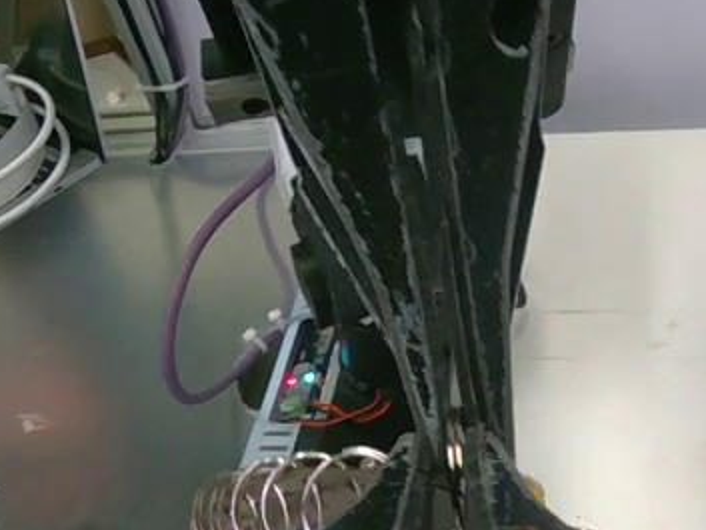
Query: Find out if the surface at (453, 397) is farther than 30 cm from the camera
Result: No
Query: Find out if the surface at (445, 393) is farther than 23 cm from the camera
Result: No
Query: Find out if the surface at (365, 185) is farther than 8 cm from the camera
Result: Yes
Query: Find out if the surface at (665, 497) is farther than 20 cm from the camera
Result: Yes
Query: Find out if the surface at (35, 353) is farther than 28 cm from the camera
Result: Yes
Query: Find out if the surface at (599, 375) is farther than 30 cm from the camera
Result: Yes
